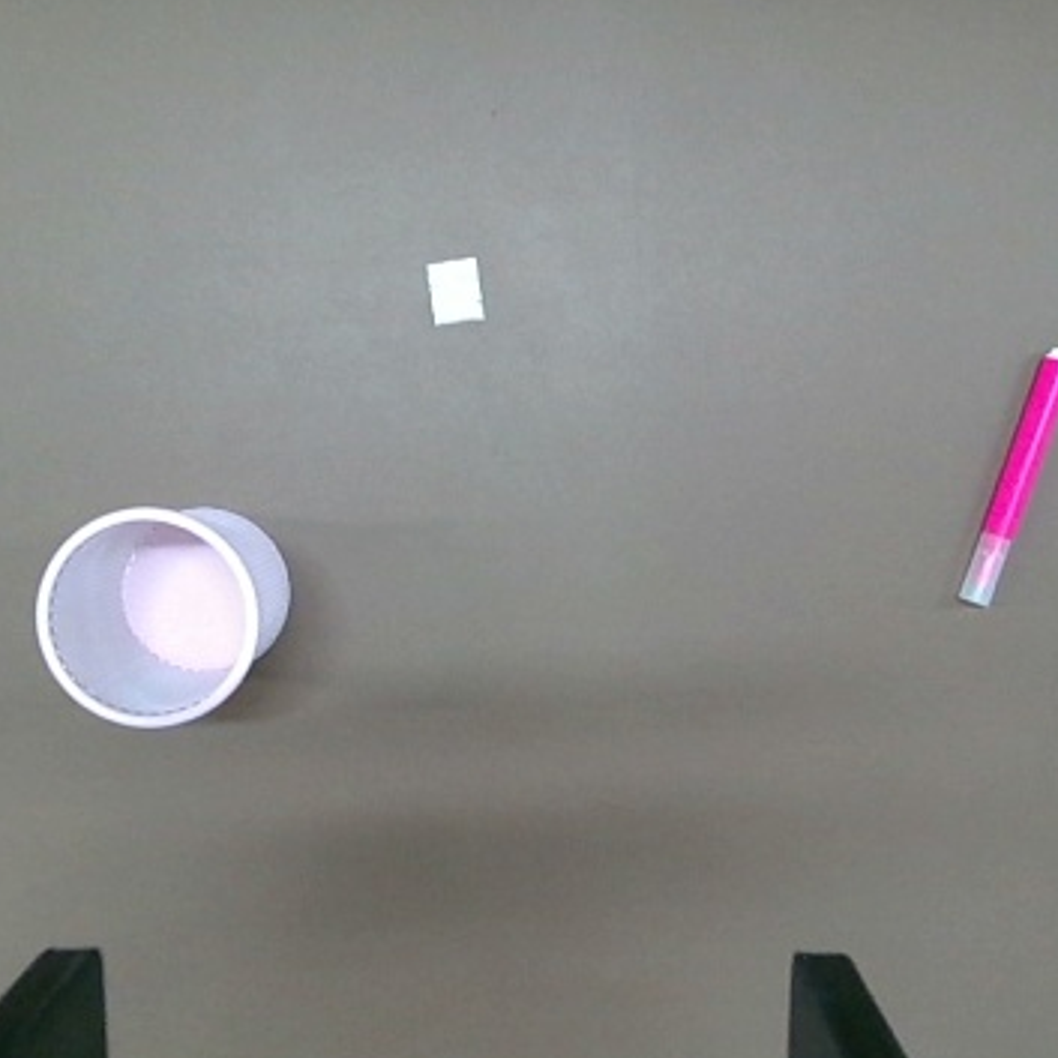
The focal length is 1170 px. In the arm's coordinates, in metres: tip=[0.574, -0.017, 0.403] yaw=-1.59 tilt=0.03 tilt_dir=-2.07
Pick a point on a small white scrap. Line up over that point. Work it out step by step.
Small white scrap: at (451, 280)
Where the gripper would land: (485, 584)
Offset right in the image ≈ -0.013 m
Offset up in the image ≈ 0.147 m
Image right, in the arm's axes = (cos(yaw), sin(yaw)) = (cos(-1.59), sin(-1.59)) = (-0.019, -1.000)
Image up, in the arm's axes = (-sin(yaw), cos(yaw)) = (1.000, -0.019)
Move = offset right × image right + offset up × image up = -0.013 × (-0.019, -1.000) + 0.147 × (1.000, -0.019) = (0.147, 0.010) m
Goal = tip + move = (0.574, -0.017) + (0.147, 0.010) = (0.721, -0.007) m
Length of the move = √(0.147² + 0.010²) = 0.147 m
Already lined up (within 0.02 m)? 0.147 ≥ 0.02, so no
